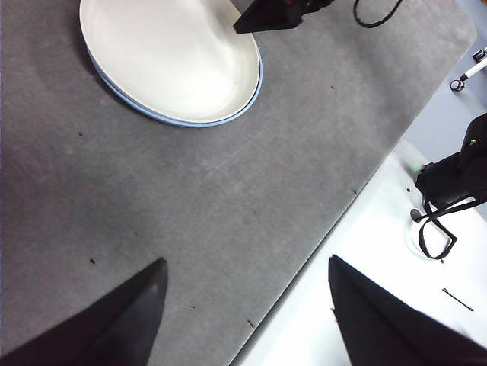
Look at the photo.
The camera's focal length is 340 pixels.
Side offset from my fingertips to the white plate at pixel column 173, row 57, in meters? Left 0.090 m
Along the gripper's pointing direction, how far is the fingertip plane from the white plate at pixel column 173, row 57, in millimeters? About 325 mm
